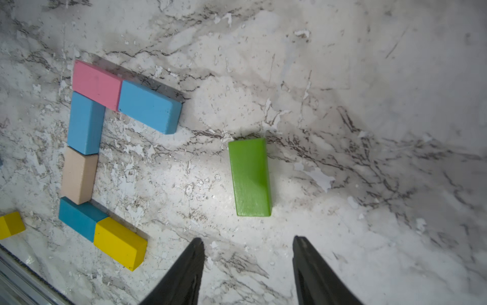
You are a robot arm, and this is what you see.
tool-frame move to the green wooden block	right 0.4 centimetres; up 0.9 centimetres; forward 5.3 centimetres
